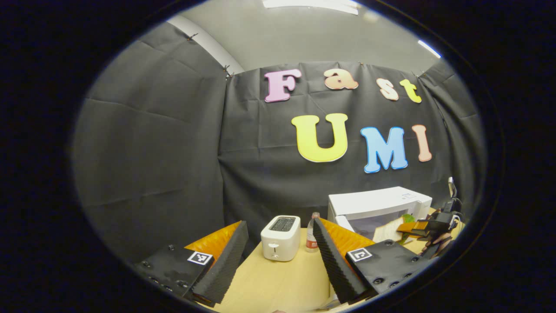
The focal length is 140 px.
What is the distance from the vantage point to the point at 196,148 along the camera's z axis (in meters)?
0.709

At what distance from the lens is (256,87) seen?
0.978 m

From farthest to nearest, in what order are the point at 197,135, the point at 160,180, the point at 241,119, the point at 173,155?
1. the point at 241,119
2. the point at 197,135
3. the point at 173,155
4. the point at 160,180

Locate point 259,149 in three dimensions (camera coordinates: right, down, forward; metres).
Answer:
(-0.121, -0.069, 0.876)

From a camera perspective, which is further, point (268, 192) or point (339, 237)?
point (268, 192)

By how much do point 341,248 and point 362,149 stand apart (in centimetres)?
84.0

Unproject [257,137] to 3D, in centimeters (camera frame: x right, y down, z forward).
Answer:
(-14.0, -16.6, 89.5)

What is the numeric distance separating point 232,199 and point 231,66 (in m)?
2.421

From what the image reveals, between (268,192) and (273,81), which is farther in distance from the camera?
(273,81)

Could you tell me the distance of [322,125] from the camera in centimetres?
82.9

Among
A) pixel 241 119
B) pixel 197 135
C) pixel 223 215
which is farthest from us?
pixel 241 119

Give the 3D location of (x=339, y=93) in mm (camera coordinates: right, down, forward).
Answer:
(433, -534, 826)

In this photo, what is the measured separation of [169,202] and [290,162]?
2.359 ft

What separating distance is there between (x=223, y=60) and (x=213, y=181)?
2.236 metres

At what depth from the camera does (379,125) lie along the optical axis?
74.0 cm

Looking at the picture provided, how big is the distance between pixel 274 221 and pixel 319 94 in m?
0.951

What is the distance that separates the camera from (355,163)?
75.6cm

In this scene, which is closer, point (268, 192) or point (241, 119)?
point (268, 192)

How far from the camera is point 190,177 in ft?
2.105

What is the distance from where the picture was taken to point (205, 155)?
0.778 m

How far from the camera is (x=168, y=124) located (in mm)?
523

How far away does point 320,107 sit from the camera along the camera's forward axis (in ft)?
2.795

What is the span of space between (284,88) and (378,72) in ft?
2.955
